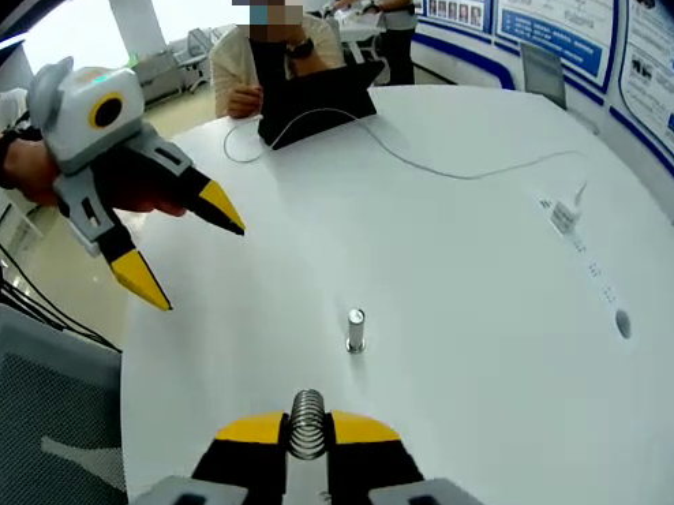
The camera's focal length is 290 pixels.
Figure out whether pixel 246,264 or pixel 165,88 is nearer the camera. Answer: Pixel 246,264.
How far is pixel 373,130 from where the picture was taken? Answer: 476 mm.
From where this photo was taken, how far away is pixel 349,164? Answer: 409 mm.
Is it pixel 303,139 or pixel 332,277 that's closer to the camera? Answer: Pixel 332,277.
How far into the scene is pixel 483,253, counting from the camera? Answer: 296 mm.
